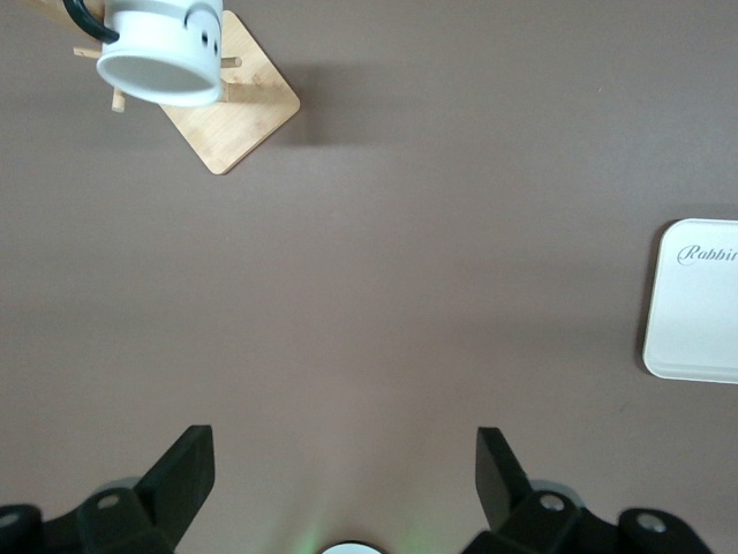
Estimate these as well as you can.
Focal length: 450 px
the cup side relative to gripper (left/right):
left
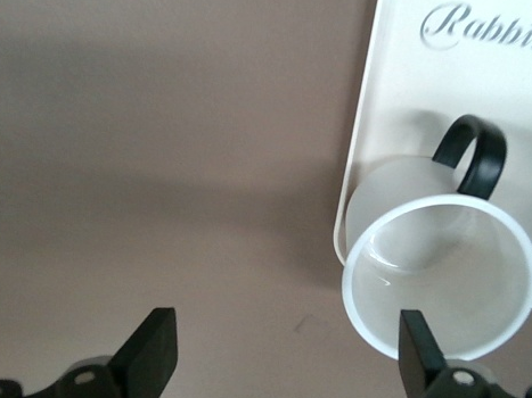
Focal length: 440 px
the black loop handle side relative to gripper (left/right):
right
